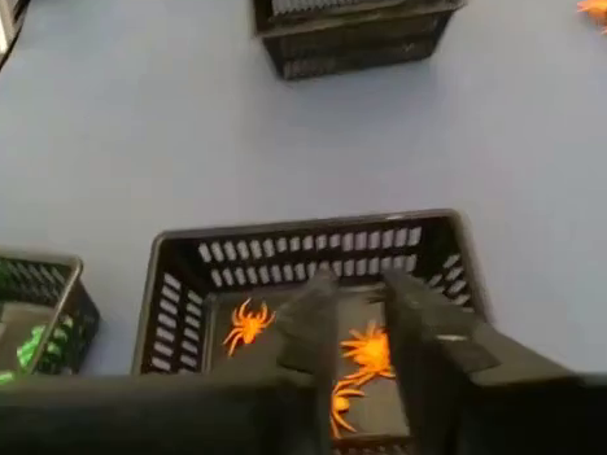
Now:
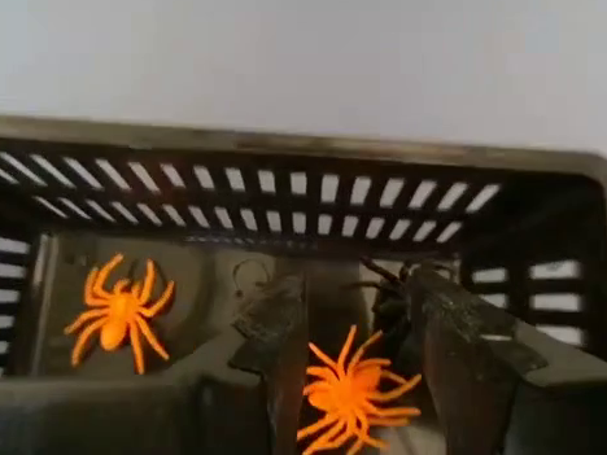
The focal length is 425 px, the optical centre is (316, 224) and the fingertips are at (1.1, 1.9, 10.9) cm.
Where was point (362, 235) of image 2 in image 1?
[367, 270]
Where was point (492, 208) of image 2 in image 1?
[422, 241]
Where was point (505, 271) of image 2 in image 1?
[440, 277]
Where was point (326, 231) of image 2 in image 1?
[350, 270]
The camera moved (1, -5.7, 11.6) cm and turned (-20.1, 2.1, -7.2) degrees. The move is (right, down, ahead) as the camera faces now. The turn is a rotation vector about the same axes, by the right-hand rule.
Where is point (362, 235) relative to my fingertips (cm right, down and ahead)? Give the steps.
In image 1: (367, 270)
Lens distortion: small
With the camera's turn undone = (367, 270) rotated by (20.1, -2.1, 7.2) degrees = (355, 124)
Parallax in y = 124 − 235 = -111 px
Pixels from centre = 124 − 224 = -100 px
Depth = (focal length × move down − pixels from centre × move ahead) / parallax = (425 × (-5.7) − (-100) × 11.6) / (-111) = (-2422.5 − (-1160)) / (-111) = -1262.5 / (-111) = 11.4 cm
Right of the camera = (x − centre x) × depth / focal length = (362 − 316) × 11.4 / 425 = 1.2 cm
Down from the camera = (y − centre y) × depth / focal length = (235 − 224) × 11.4 / 425 = 0.3 cm
From the fingertips = (right, down, depth) − fingertips = (1.2, 0.3, 11.4) − (1.1, 1.9, 10.9) = (0.1, -1.6, 0.5) cm
Between the fingers? maybe
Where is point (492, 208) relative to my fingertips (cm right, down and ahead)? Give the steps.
In image 1: (422, 241)
Lens distortion: small
With the camera's turn undone = (422, 241) rotated by (20.1, -2.1, 7.2) degrees = (416, 101)
Parallax in y = 101 − 208 = -107 px
Pixels from centre = 101 − 224 = -123 px
Depth = (focal length × move down − pixels from centre × move ahead) / parallax = (425 × (-5.7) − (-123) × 11.6) / (-107) = (-2422.5 − (-1426.8)) / (-107) = -995.7 / (-107) = 9.3 cm
Right of the camera = (x − centre x) × depth / focal length = (492 − 316) × 9.3 / 425 = 3.9 cm
Down from the camera = (y − centre y) × depth / focal length = (208 − 224) × 9.3 / 425 = -0.4 cm
From the fingertips = (right, down, depth) − fingertips = (3.9, -0.4, 9.3) − (1.1, 1.9, 10.9) = (2.8, -2.3, -1.6) cm
Between the fingers? no
